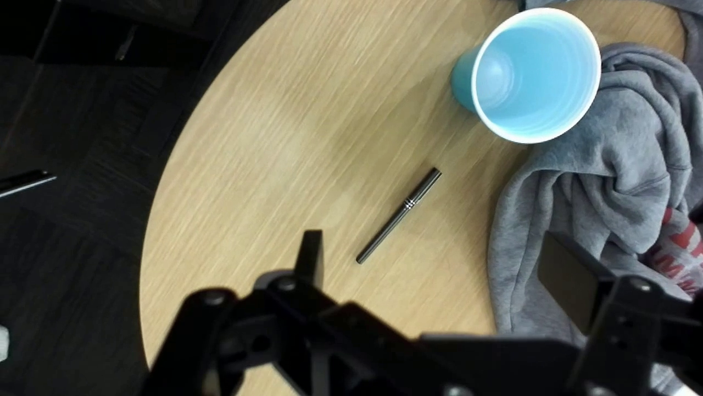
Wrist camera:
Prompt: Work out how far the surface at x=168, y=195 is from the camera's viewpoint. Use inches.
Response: 16.6 in.

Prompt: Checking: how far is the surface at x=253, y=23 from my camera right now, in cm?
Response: 106.1 cm.

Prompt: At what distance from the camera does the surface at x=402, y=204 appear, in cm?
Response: 44.4 cm.

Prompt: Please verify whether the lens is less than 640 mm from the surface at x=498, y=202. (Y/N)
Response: Y.

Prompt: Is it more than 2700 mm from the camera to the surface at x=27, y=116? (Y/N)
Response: N.

